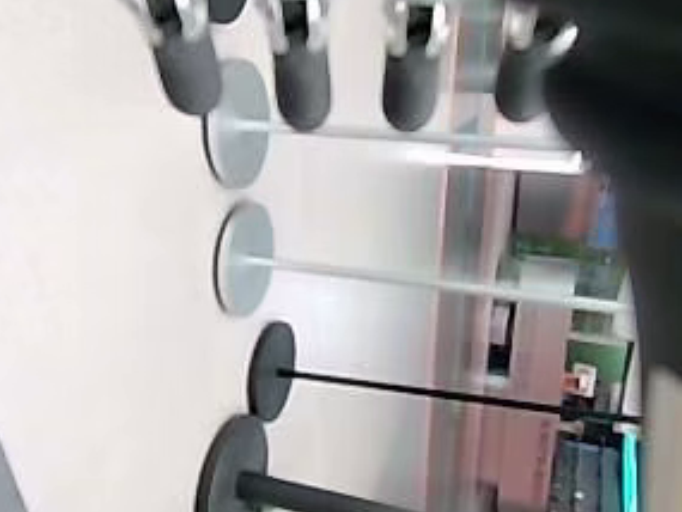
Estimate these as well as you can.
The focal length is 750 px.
point x=551, y=106 vs point x=15, y=106 nearer camera:
point x=551, y=106
point x=214, y=455 range from camera:
64.1 in
point x=214, y=467 → point x=3, y=379 length:
25.7 in
true distance point x=618, y=154 to point x=551, y=106:
0.4 in
shallower of point x=618, y=154 and point x=214, y=467:
point x=618, y=154
distant one of point x=3, y=379, point x=168, y=80:
point x=3, y=379
